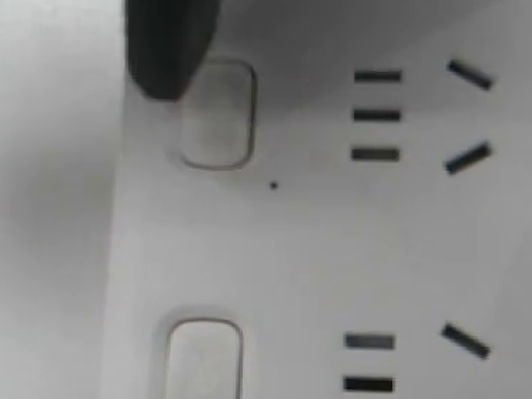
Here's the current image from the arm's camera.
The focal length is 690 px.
Two claims: the switches @ (215, 116) is to the left of the power strip @ (333, 274), or the switches @ (215, 116) is to the right of the power strip @ (333, 274), from the camera's view. Which direction appears in the false claim: left or right?
Answer: right
Numbering the items starting from the image's left edge, which gets number 1, the power strip @ (333, 274) or the switches @ (215, 116)?
Answer: the switches
